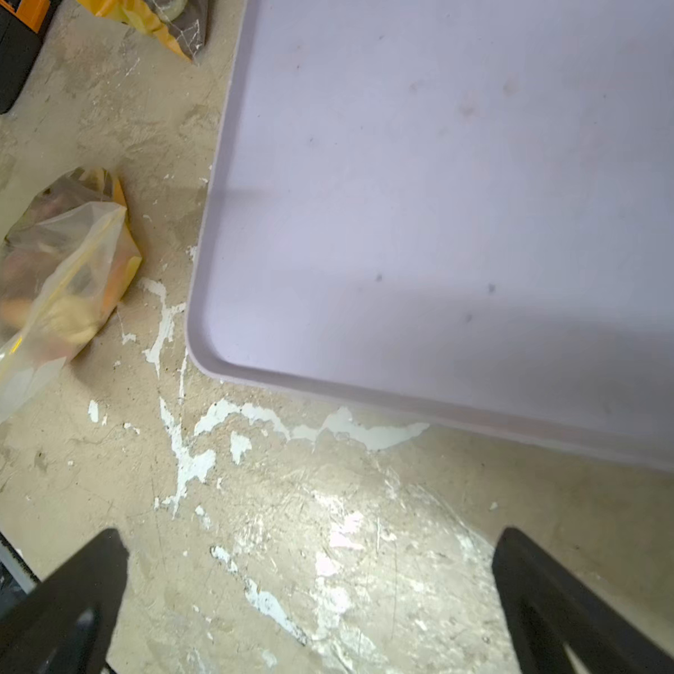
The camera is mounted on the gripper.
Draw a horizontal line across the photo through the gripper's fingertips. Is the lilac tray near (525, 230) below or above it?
Above.
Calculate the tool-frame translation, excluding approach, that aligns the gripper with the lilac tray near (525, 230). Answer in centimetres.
9.0 cm right and 5.4 cm up.
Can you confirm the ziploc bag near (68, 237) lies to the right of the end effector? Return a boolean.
False
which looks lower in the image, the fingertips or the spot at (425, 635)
The spot at (425, 635).
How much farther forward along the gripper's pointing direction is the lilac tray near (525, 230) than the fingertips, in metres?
0.099 m.
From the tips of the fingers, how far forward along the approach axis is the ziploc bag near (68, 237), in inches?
7.9 in.
